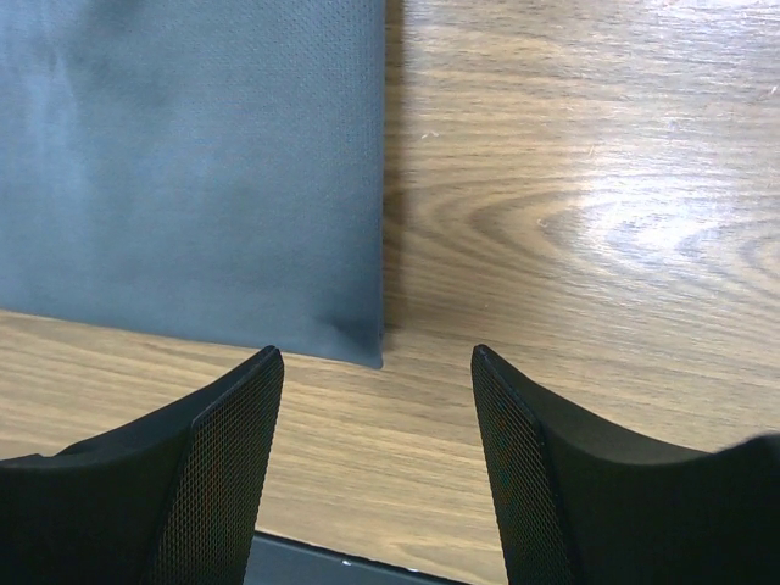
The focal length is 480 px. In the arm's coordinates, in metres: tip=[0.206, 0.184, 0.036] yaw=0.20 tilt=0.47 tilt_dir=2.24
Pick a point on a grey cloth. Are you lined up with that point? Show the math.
Grey cloth: at (190, 143)
Where the gripper would land: (391, 320)
Gap right in the picture: about -0.064 m
Gap up in the picture: about 0.061 m
Picture right, in the arm's axes = (cos(yaw), sin(yaw)) = (cos(0.20), sin(0.20)) = (0.980, 0.199)
Picture up, in the arm's axes = (-sin(yaw), cos(yaw)) = (-0.199, 0.980)
Move = gap right * picture right + gap up * picture up = -0.064 * (0.980, 0.199) + 0.061 * (-0.199, 0.980) = (-0.075, 0.047) m
Target = tip + move = (0.206, 0.184) + (-0.075, 0.047) = (0.131, 0.231) m
Distance to move = sqrt((-0.075)^2 + 0.047^2) = 0.089 m
Lined up (within 0.02 m)? 0.089 >= 0.02, so no
